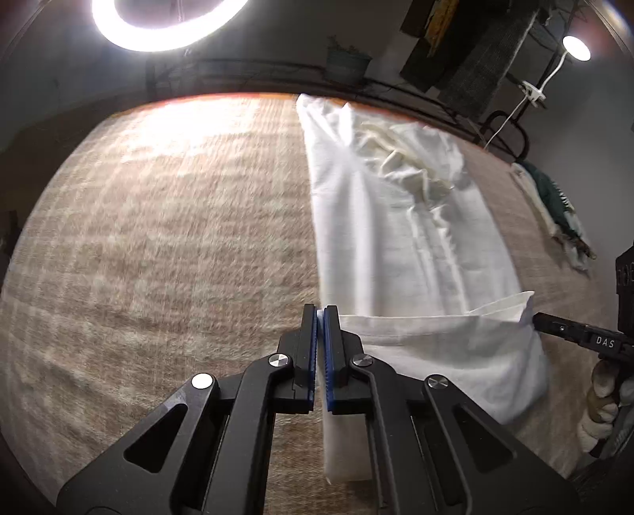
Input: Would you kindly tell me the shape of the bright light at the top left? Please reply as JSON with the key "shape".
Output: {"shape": "ring"}
Input: Do you think the point located at x=400, y=237 or pixel x=182, y=129 is closer to the camera?
Output: the point located at x=400, y=237
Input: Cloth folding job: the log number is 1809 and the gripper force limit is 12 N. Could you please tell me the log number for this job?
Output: 1809
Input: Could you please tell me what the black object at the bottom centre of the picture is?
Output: A two-jawed gripper
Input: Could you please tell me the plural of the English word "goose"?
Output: Geese
Input: Compute the depth of pixel x=350, y=254 in camera coordinates. Answer in cm.
Output: 17.9 centimeters
Input: Distance of the beige plaid blanket located at x=166, y=246 from the lens in cm?
Output: 16.3 centimeters
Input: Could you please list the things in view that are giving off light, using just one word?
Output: Lamps
Input: Is pixel x=398, y=305 out past 7.7 centimeters from the camera? Return a boolean.
Output: true
